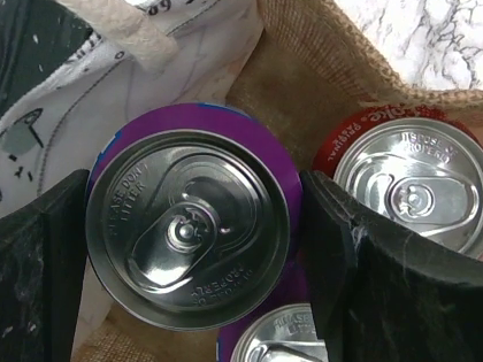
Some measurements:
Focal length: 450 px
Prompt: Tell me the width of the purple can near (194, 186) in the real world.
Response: approx. 0.056 metres

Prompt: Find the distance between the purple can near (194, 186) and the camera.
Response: approx. 0.119 metres

